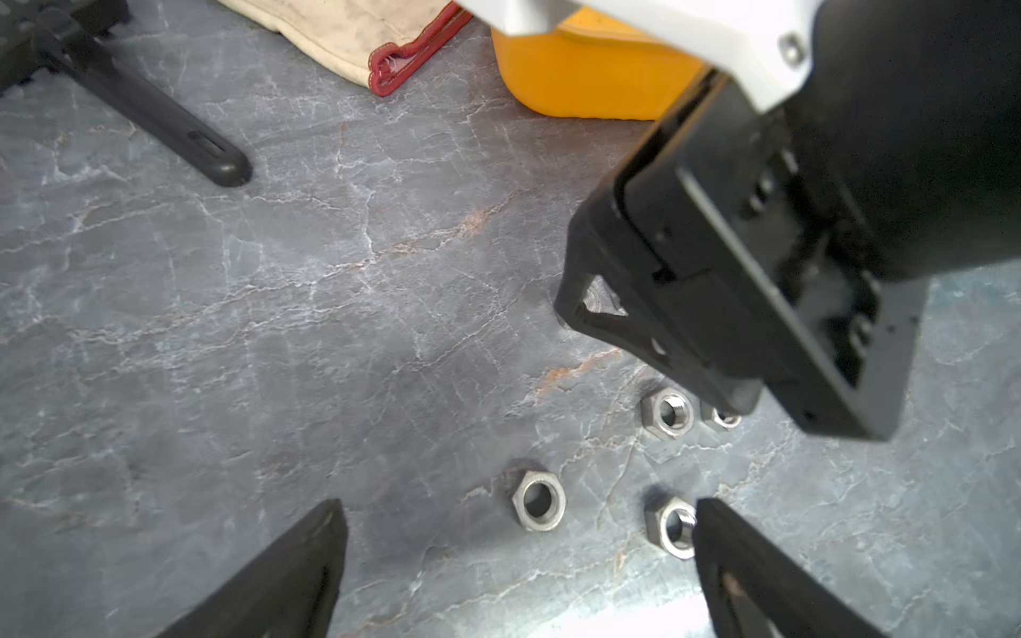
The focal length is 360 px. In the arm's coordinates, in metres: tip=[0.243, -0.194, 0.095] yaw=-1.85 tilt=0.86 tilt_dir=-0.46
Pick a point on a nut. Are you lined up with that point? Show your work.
Nut: at (537, 499)
Where the gripper would land if lowered vertically: (479, 492)
Error right in the picture ≈ 0.029 m
Error up in the picture ≈ -0.003 m
Picture right, in the arm's axes = (cos(yaw), sin(yaw)) = (cos(-1.85), sin(-1.85)) = (-0.276, -0.961)
Picture up, in the arm's axes = (-sin(yaw), cos(yaw)) = (0.961, -0.276)
Move = error right × picture right + error up × picture up = 0.029 × (-0.276, -0.961) + (-0.003) × (0.961, -0.276) = (-0.011, -0.027) m
New position = tip + move = (0.243, -0.194) + (-0.011, -0.027) = (0.232, -0.221) m
Distance to move = √((-0.011)² + (-0.027)²) = 0.029 m
Lined up (within 0.02 m)? 0.029 ≥ 0.02, so no
